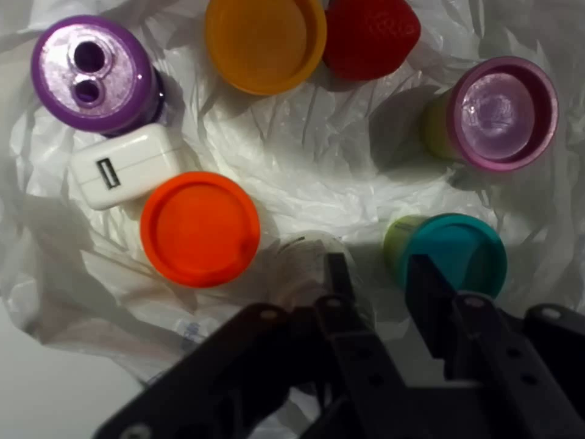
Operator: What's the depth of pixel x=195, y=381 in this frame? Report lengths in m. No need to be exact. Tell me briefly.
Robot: The range from the camera to pixel x=195, y=381 is 0.09 metres.
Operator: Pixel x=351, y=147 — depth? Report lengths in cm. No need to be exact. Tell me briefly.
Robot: Along the camera's viewing axis, pixel x=351, y=147 is 25 centimetres out.
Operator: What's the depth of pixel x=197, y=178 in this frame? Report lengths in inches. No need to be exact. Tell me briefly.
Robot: In camera coordinates, pixel x=197, y=178 has a depth of 8 inches.
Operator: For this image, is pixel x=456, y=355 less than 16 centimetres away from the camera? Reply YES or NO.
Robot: YES
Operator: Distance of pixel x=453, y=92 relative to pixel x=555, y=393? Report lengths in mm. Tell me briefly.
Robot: distance from pixel x=555, y=393 to pixel x=453, y=92 is roughly 151 millimetres
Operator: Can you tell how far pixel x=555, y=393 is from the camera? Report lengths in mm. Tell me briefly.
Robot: The distance between the lens and pixel x=555, y=393 is 84 millimetres.
